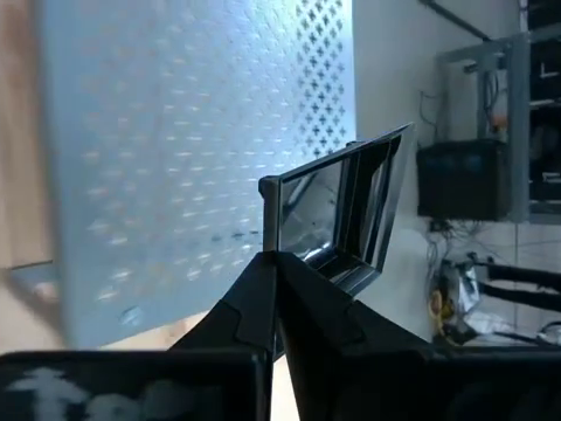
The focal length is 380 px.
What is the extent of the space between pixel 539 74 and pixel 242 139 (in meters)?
3.05

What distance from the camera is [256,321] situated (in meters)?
0.07

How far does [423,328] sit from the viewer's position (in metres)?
2.89

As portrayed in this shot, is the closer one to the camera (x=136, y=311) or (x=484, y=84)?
(x=136, y=311)

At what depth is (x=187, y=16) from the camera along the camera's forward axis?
0.643 ft

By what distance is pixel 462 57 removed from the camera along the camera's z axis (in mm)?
3009

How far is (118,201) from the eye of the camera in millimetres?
171

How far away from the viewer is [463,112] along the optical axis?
3.11m

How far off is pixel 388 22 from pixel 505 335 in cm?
263.4

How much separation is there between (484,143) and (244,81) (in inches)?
102.57

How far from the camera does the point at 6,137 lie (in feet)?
0.85

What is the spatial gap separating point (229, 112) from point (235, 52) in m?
0.04

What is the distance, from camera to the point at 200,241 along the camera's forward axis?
206mm

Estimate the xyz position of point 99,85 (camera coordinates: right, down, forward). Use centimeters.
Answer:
(-8.1, -5.6, 16.3)

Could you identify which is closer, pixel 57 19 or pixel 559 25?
pixel 57 19

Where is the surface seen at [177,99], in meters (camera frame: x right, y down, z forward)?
(-0.054, -0.057, 0.193)

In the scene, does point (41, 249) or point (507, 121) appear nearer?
point (41, 249)

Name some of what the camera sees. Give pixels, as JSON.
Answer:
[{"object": "square black plate", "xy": [336, 216]}]
